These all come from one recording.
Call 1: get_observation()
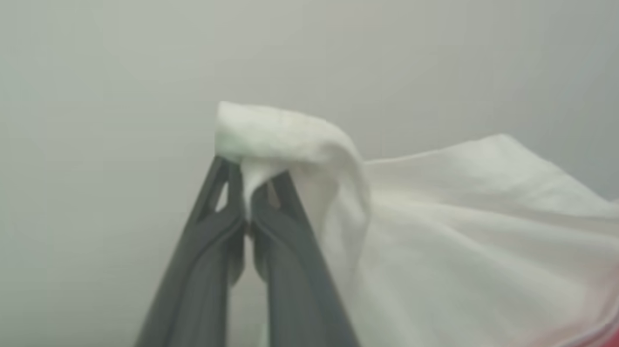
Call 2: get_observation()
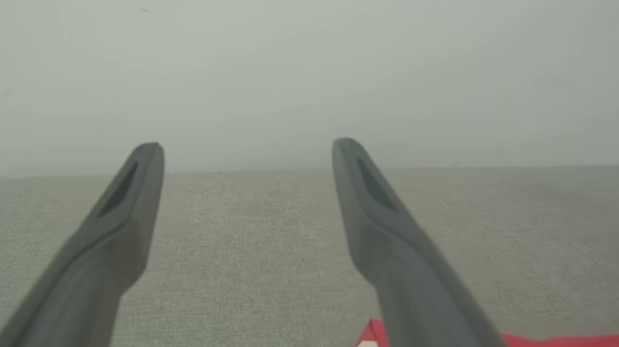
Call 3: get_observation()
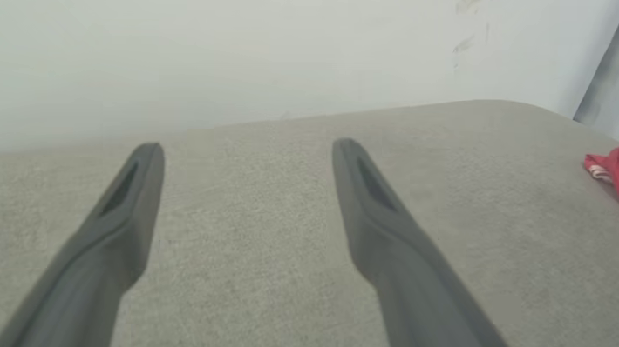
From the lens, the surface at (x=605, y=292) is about two hundred ninety millimetres away.
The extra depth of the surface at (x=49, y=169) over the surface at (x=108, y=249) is two hundred thirty-five millimetres.
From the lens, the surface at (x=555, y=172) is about four hundred twenty-three millimetres away.
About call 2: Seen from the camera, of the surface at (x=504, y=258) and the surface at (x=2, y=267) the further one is the surface at (x=504, y=258).
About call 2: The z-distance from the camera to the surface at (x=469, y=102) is seven hundred twenty-three millimetres.
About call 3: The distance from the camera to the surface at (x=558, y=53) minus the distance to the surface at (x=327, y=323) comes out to seven hundred twenty-eight millimetres.
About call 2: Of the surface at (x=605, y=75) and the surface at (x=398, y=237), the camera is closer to the surface at (x=398, y=237).
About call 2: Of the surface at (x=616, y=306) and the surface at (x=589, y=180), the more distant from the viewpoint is the surface at (x=589, y=180).
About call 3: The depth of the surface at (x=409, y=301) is seventy-two millimetres.
